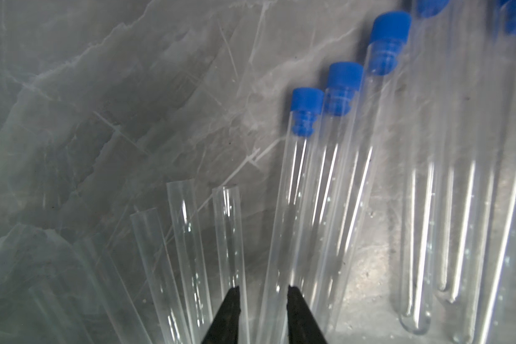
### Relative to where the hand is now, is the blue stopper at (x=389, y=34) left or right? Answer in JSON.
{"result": "right"}

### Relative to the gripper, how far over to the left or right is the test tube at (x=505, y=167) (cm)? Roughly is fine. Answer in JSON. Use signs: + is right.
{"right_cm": 11}

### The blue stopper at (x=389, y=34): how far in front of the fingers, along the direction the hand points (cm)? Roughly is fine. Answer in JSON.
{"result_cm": 4}

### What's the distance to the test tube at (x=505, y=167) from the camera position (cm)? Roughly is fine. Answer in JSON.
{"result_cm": 9}

